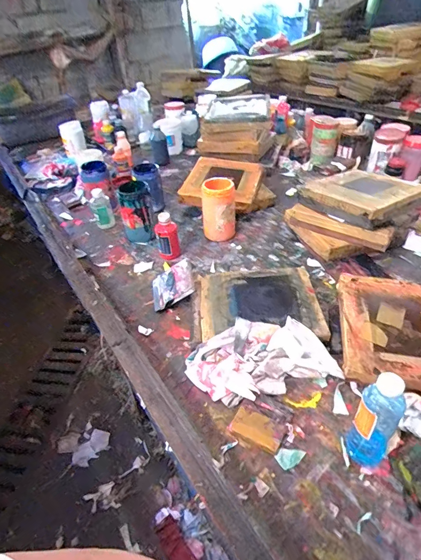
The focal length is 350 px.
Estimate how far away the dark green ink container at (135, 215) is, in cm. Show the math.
Opposite edges: (130, 180), (143, 243)
Real size ≈ 19.5 cm
Apparent size = √((143 − 130)² + (243 − 180)²) = 64 px
Depth = focal length × real size / apparent size = 350 × 19.5 / 64 = 106.6 cm
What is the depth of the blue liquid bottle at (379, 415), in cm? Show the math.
Opposite edges: (395, 374), (356, 464)
Real size ≈ 14.3 cm
Apparent size = √((395 − 356)² + (464 − 374)²) = 98 px
Depth = focal length × real size / apparent size = 350 × 14.3 / 98 = 51.1 cm
